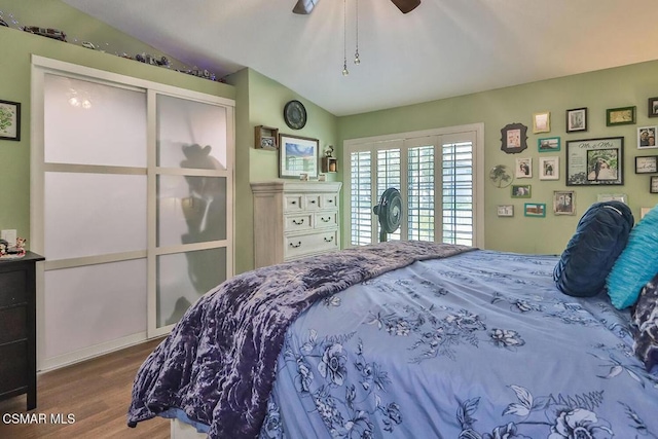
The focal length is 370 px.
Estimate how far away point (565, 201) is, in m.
3.197
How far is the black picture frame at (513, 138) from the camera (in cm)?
343.9
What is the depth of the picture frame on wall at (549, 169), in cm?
325.8
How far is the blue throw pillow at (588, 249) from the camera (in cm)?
126.2
